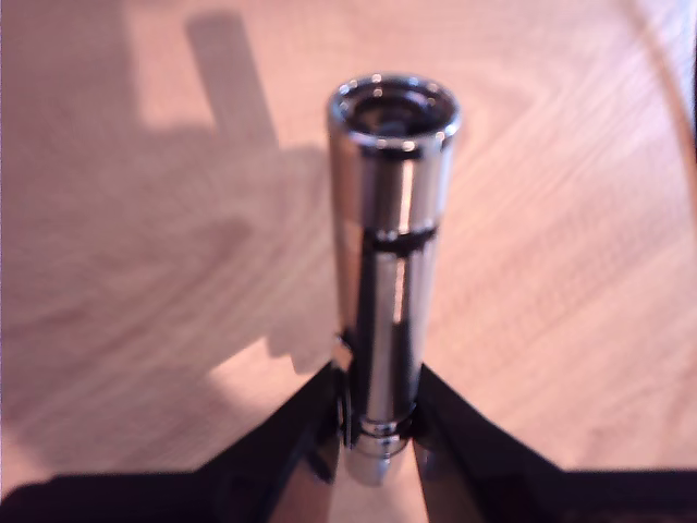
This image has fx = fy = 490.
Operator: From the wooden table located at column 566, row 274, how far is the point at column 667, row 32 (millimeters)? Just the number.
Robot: 117
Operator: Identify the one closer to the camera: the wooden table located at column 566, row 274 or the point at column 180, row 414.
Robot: point at column 180, row 414
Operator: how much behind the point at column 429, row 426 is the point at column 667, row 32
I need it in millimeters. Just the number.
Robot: 118
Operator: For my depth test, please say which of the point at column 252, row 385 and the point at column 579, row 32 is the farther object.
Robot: point at column 579, row 32
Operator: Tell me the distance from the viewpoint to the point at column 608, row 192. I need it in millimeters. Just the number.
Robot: 221
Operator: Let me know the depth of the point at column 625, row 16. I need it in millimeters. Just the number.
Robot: 209
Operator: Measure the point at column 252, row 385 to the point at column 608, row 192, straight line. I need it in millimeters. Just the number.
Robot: 173
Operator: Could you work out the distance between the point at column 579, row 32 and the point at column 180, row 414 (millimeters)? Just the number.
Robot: 211
